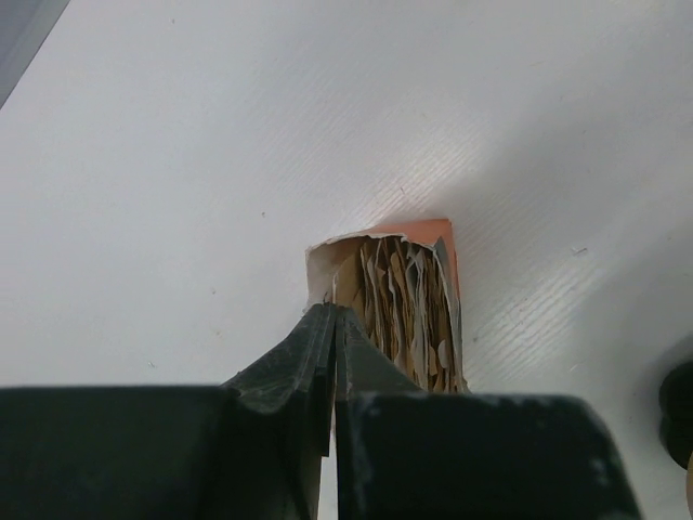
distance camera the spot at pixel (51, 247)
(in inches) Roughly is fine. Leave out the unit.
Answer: 14
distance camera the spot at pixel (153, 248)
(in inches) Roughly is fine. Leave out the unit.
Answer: 13
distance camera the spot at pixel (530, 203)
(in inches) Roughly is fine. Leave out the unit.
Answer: 11
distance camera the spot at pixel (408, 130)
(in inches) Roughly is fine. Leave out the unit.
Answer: 11
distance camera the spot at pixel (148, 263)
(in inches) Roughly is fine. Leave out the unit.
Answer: 14
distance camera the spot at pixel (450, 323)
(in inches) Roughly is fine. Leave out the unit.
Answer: 7
